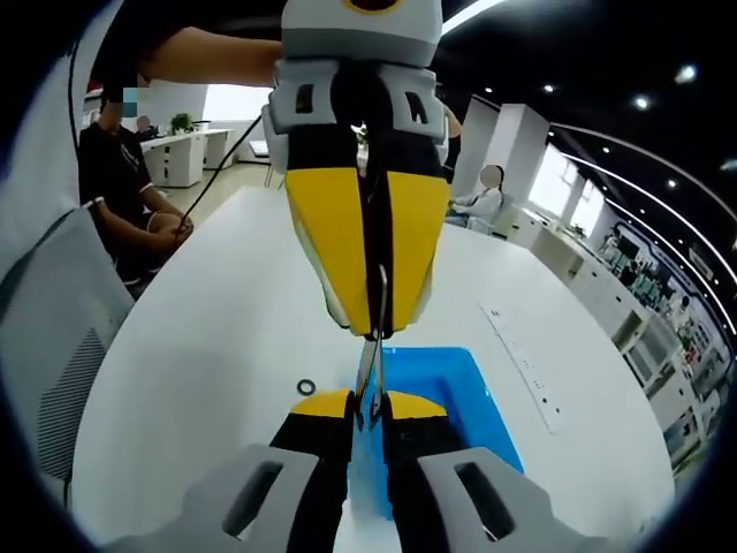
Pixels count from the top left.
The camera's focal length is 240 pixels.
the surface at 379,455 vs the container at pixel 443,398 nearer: surface at 379,455
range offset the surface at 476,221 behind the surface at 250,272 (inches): 63.1
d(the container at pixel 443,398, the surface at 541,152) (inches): 184.9
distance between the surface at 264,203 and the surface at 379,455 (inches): 23.5
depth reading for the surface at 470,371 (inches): 9.3
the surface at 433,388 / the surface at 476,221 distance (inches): 78.5
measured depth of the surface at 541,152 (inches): 119.7
